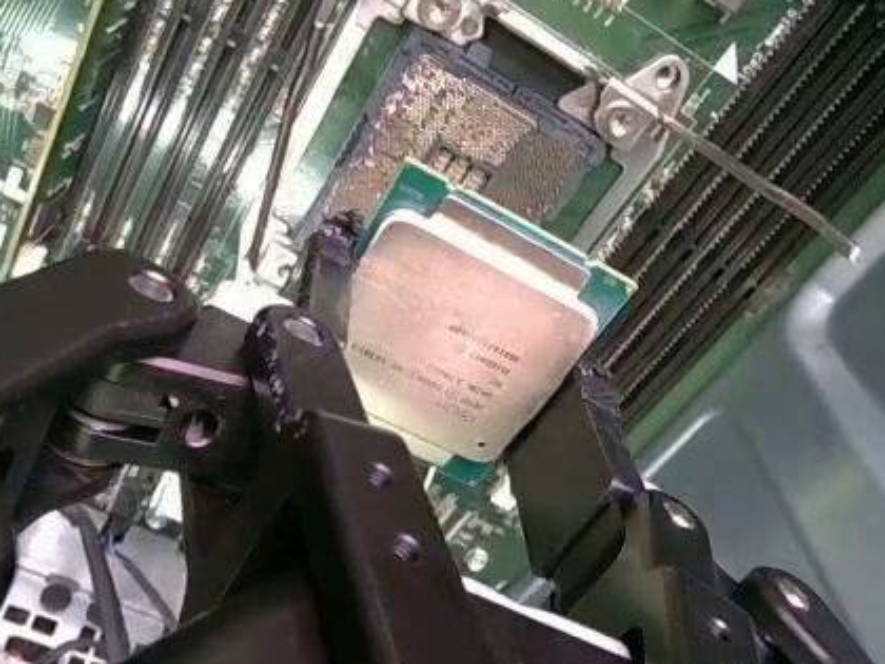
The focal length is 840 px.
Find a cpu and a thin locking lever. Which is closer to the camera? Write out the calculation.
Cpu: pixel (473, 327), depth ~ 14.4 cm
Thin locking lever: pixel (757, 173), depth ~ 18.7 cm
Compare the depths: 14.4 < 18.7
Closer to the camera: cpu
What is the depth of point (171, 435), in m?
0.105
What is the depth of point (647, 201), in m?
0.197
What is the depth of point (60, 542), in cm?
28.8
